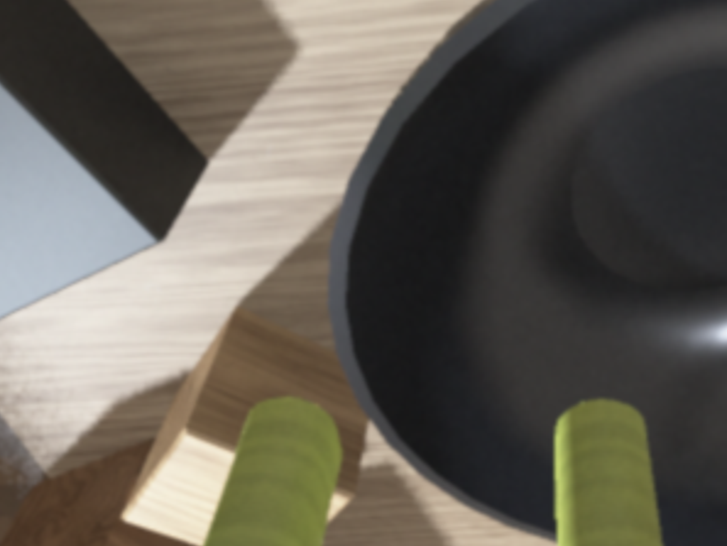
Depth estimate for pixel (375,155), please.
11.8 centimetres
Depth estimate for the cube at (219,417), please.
18.6 centimetres
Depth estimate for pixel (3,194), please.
15.9 centimetres
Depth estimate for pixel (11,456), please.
26.9 centimetres
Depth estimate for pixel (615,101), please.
15.4 centimetres
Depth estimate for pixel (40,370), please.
23.9 centimetres
